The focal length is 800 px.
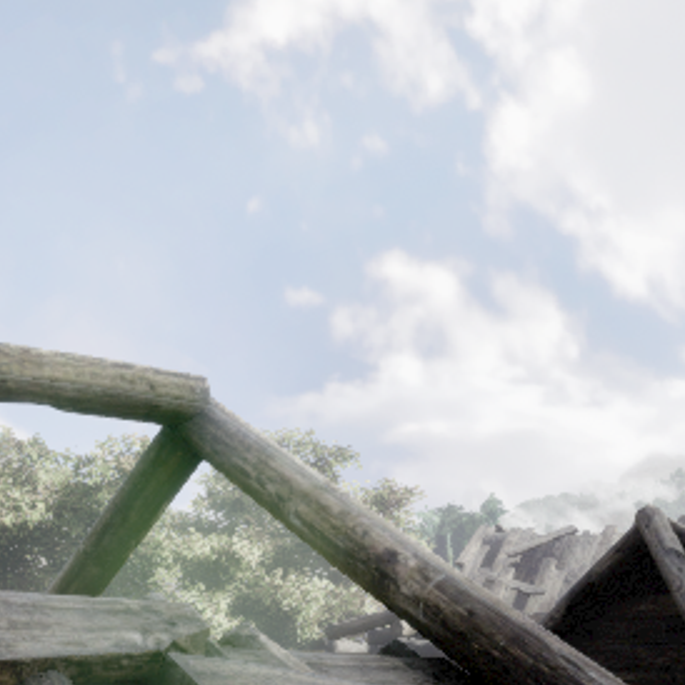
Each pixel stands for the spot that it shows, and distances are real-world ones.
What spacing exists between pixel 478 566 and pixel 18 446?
50.6ft

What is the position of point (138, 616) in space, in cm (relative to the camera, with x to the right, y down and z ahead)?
(-83, 108, 325)

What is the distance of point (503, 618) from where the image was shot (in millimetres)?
4568

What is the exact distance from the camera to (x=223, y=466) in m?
6.23

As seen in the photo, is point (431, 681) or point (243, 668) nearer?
point (243, 668)

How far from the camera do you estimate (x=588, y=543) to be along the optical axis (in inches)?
1025

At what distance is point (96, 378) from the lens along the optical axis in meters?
6.00

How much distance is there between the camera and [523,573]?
2555 centimetres

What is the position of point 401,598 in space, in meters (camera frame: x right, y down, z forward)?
(0.31, 1.49, 4.91)

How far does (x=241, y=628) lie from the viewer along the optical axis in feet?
13.3

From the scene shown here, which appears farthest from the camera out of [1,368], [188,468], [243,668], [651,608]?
[651,608]

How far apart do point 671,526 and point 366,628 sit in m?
11.7

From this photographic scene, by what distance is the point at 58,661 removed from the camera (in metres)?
2.73

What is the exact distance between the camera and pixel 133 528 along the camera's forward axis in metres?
7.03

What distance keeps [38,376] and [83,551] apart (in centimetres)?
220

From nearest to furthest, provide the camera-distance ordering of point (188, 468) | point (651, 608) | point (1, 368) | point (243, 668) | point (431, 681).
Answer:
1. point (243, 668)
2. point (431, 681)
3. point (1, 368)
4. point (188, 468)
5. point (651, 608)

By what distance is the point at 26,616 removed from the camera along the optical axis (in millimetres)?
2852

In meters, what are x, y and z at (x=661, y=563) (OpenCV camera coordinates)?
(4.47, 3.11, 12.21)

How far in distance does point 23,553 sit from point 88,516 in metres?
1.98

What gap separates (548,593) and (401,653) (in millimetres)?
20827

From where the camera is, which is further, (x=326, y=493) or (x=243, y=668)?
(x=326, y=493)

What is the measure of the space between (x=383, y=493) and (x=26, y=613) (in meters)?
29.9

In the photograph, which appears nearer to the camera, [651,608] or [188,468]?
[188,468]
